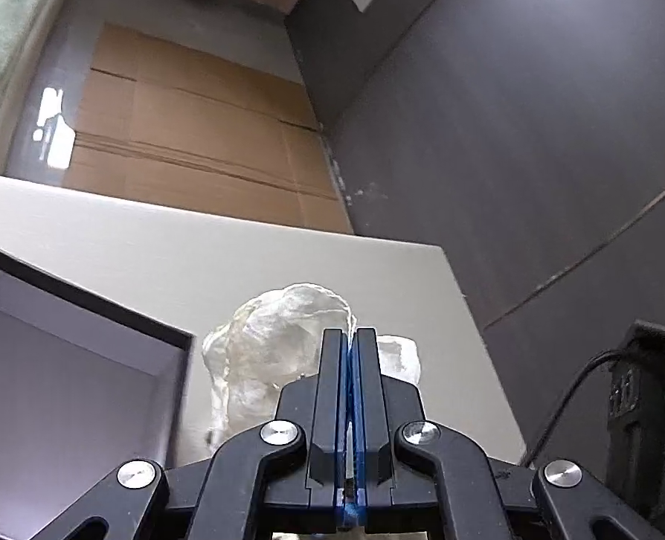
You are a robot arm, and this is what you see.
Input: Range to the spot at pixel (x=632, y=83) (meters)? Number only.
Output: 0.582
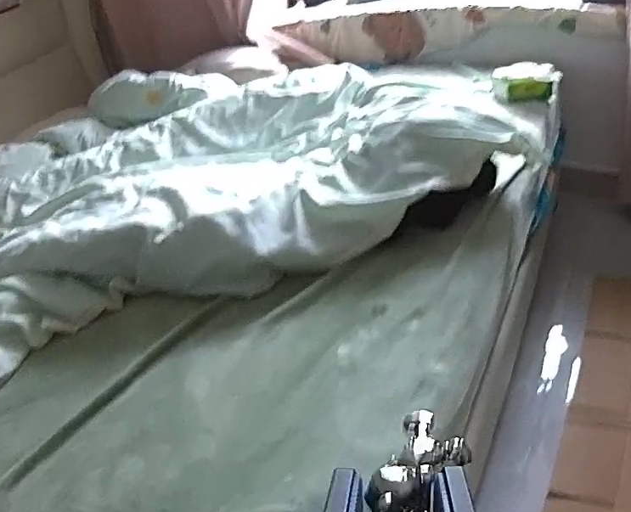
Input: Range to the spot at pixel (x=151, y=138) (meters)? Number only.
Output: 1.127
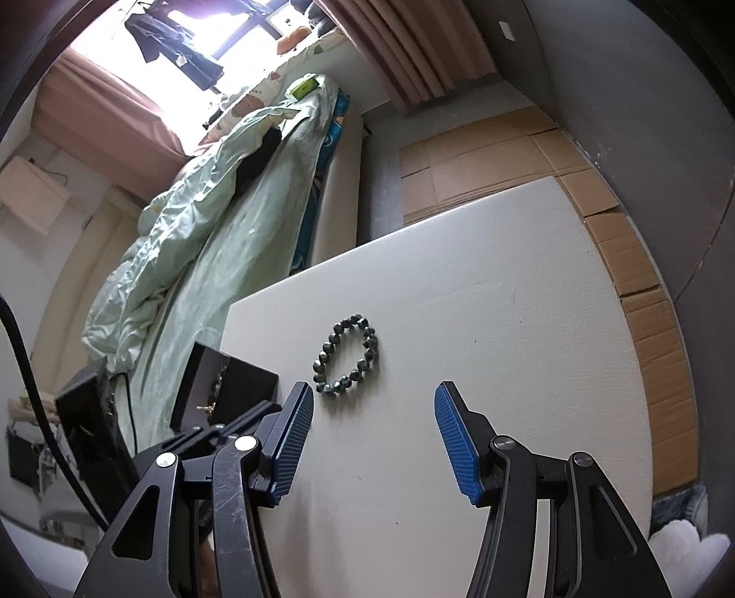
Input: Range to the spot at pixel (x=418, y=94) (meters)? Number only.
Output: 1.091
